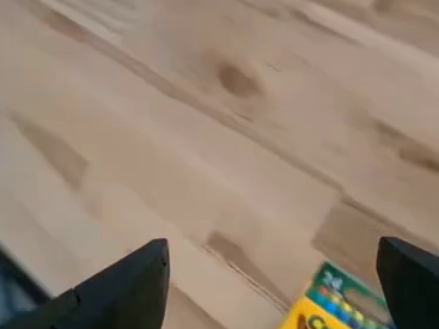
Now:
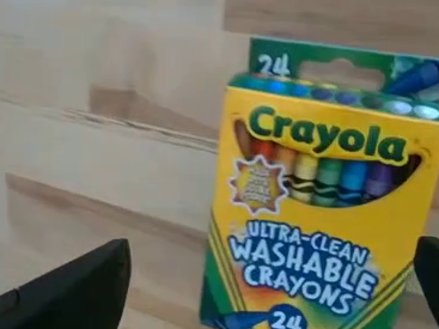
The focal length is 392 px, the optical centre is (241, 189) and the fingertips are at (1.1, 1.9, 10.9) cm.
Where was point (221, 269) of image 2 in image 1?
out of view
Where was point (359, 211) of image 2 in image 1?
out of view
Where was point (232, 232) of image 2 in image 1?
out of view
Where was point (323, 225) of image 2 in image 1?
out of view
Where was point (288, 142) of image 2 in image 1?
out of view
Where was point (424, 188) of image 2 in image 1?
out of view
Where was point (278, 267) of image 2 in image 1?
out of view
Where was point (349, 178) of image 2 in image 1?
out of view
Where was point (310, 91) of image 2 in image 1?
[348, 318]
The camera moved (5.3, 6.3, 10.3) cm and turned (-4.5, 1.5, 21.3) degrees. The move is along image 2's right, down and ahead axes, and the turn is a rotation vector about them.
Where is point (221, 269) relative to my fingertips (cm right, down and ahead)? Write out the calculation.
Match in image 1: out of view, so can't triangulate
Estimated depth: about 15.3 cm
Right of the camera = (x - centre x) * depth / focal length = (221 - 241) * 15.3 / 392 = -0.8 cm
Down from the camera = (y - centre y) * depth / focal length = (269 - 189) * 15.3 / 392 = 3.1 cm
From the fingertips = (right, down, depth) - fingertips = (-0.8, 3.1, 15.3) - (1.1, 1.9, 10.9) = (-1.9, 1.2, 4.4) cm
Would the fingertips close on that exact spot? no
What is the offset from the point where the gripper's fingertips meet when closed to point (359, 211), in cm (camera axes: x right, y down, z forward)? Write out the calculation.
Match in image 1: out of view, so can't triangulate
Estimated depth: about 13.0 cm
Right of the camera = (x - centre x) * depth / focal length = (359 - 241) * 13.0 / 392 = 3.9 cm
Down from the camera = (y - centre y) * depth / focal length = (211 - 189) * 13.0 / 392 = 0.7 cm
From the fingertips = (right, down, depth) - fingertips = (3.9, 0.7, 13.0) - (1.1, 1.9, 10.9) = (2.8, -1.2, 2.1) cm
Would the fingertips close on that exact spot? no
